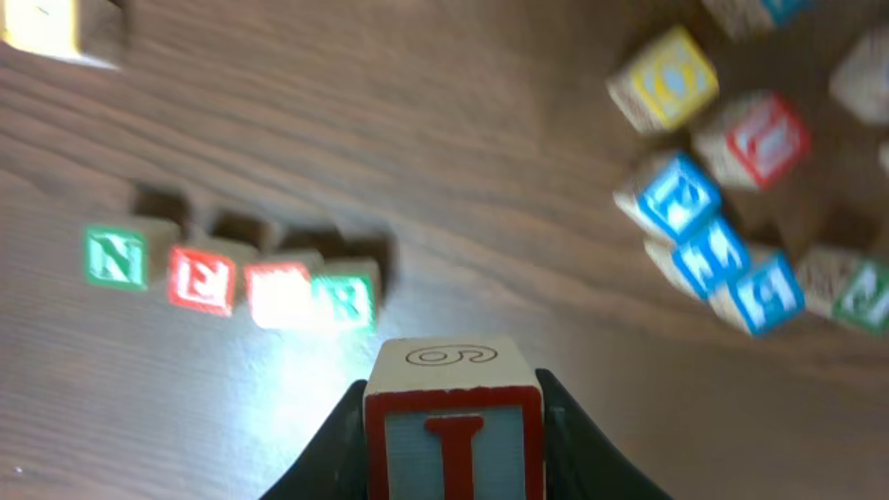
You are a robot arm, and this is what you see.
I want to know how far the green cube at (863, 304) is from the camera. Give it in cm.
The green cube at (863, 304) sits about 21.9cm away.

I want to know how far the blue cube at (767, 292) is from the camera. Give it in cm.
The blue cube at (767, 292) sits about 21.8cm away.

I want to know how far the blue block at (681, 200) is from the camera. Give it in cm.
The blue block at (681, 200) sits about 21.0cm away.

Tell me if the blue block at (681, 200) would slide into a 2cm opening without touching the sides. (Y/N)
N

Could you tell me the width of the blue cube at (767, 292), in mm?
It's about 30mm across.

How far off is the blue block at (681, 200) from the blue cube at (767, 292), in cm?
About 6.5cm, straight-line.

